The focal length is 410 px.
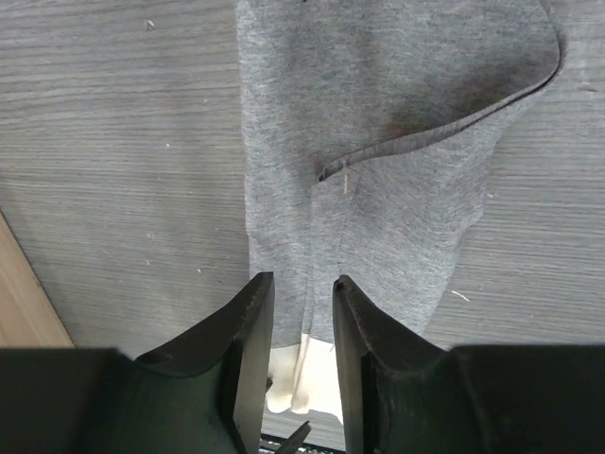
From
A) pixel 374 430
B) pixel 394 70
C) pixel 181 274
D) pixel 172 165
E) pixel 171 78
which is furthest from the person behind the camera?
pixel 181 274

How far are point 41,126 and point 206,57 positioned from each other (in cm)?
10.6

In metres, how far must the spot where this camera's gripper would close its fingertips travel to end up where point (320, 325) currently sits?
0.083

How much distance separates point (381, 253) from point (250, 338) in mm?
102

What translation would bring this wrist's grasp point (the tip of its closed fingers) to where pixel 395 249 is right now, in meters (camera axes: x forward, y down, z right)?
(0.025, -0.010, 0.040)

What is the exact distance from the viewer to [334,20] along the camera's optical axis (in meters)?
0.145

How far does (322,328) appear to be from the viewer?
0.736 ft

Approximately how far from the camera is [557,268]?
0.176m

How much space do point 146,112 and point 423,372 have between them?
0.181 meters

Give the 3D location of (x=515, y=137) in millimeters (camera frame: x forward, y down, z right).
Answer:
(150, -33, 79)

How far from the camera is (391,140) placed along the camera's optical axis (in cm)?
15.8

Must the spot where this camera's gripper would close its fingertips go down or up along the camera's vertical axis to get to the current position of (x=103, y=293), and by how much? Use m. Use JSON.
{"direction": "down", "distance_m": 0.026}

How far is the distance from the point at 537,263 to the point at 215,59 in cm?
16.3

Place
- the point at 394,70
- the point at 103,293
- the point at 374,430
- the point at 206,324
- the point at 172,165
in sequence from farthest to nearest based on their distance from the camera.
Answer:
the point at 103,293
the point at 172,165
the point at 394,70
the point at 206,324
the point at 374,430

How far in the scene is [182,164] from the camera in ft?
0.654

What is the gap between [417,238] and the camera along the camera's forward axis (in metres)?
0.167

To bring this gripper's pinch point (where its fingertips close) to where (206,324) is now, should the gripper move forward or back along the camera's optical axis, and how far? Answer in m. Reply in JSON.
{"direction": "back", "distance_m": 0.054}

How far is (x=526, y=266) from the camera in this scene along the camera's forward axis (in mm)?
180

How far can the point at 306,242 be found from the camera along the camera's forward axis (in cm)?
19.8

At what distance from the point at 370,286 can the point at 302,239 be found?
39 millimetres

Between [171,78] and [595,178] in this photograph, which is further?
[171,78]

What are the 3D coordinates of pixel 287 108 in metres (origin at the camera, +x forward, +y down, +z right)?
(0.163, -0.047, -0.006)

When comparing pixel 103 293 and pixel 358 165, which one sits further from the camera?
pixel 103 293

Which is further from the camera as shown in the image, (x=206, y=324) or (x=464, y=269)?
(x=464, y=269)

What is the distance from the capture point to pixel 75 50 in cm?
18.0

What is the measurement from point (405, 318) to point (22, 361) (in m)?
0.179

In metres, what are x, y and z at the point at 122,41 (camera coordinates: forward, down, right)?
(0.172, -0.078, -0.075)
